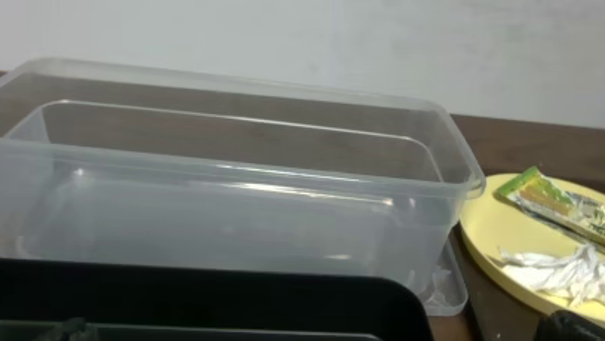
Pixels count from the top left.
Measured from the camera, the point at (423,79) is 61cm away.
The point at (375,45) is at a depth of 59cm.
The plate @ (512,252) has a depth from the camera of 39cm.
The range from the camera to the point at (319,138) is 40cm.
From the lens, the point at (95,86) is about 38cm away.
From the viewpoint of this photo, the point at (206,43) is 58cm away.
